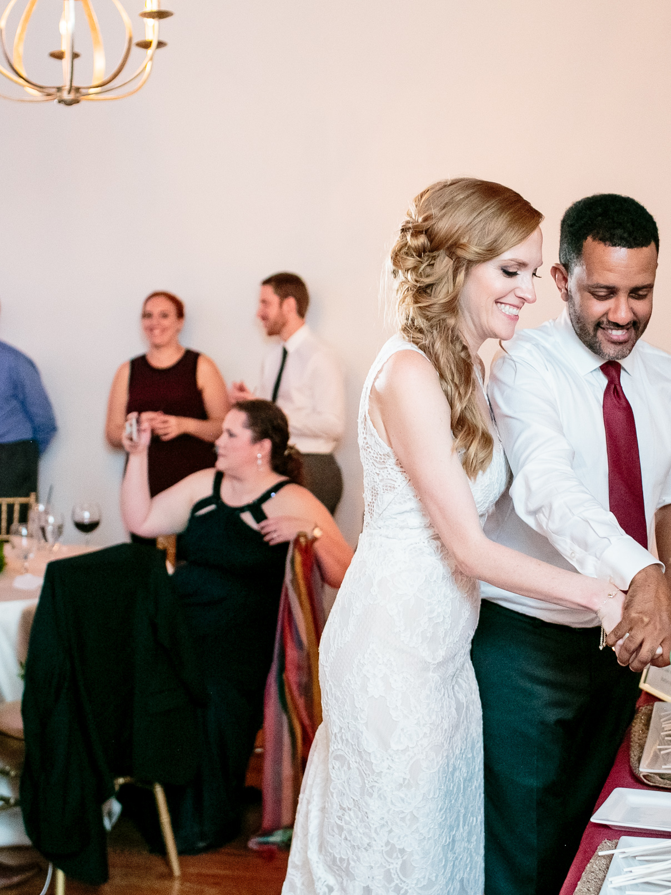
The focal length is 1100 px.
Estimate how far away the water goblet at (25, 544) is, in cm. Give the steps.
Endpoints: (10, 527), (28, 571)
Physical size ≈ 16.9 cm
Size in the image = √((28 − 10)² + (571 − 527)²) = 48 px
Distance from the camera = focal length × physical size / size in the image = 1100 × 16.9 / 48 = 387.3 cm
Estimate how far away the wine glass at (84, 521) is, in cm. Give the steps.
Endpoints: (86, 502), (86, 537)
Physical size ≈ 11.5 cm
Size in the image = 537 − 502 = 35 px
Distance from the camera = focal length × physical size / size in the image = 1100 × 11.5 / 35 = 361.4 cm
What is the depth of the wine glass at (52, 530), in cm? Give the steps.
Endpoints: (49, 508), (49, 551)
Physical size ≈ 14.8 cm
Size in the image = 551 − 508 = 43 px
Distance from the camera = focal length × physical size / size in the image = 1100 × 14.8 / 43 = 378.6 cm
